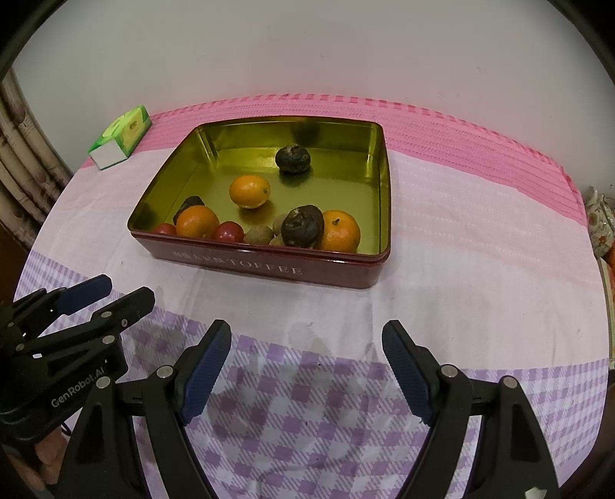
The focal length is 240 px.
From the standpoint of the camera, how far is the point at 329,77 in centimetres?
31.8

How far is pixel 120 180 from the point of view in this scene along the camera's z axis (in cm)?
30.2

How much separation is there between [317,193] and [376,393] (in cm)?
19.5

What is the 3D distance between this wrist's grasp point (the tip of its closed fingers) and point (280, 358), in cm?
5.7

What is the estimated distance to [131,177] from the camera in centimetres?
30.0

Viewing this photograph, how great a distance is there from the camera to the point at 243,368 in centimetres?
16.5

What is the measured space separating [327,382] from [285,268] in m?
0.09

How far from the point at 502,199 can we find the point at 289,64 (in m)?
0.40

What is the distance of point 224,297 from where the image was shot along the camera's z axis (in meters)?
0.19

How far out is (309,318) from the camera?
181mm

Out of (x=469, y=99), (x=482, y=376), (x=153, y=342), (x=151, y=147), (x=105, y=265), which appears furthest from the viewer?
(x=151, y=147)

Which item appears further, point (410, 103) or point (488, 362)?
point (410, 103)

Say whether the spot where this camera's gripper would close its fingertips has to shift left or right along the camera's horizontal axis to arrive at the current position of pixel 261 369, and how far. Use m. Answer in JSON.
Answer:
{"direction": "left", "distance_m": 0.035}

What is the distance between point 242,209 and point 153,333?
15.3cm

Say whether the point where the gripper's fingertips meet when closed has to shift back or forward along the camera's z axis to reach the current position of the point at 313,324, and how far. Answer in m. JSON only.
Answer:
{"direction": "forward", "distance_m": 0.049}

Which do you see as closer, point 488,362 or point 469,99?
point 488,362

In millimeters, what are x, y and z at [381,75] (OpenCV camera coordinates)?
(126, -311, 293)

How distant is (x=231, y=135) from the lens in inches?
10.55

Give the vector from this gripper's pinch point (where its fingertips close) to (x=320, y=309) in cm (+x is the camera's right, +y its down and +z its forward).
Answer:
(1.0, 0.1, 5.4)

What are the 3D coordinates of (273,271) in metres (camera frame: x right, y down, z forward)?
(-0.026, 0.009, 0.186)

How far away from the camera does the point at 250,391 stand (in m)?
0.16

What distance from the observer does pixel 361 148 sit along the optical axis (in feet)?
0.84

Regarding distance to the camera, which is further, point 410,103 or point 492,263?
point 410,103

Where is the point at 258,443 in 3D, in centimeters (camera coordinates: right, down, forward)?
(-3.5, 13.6, 13.6)

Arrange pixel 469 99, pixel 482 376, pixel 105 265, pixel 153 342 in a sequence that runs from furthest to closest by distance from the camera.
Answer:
pixel 469 99
pixel 105 265
pixel 153 342
pixel 482 376

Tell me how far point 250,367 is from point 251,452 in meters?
0.07

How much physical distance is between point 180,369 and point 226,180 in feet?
0.78
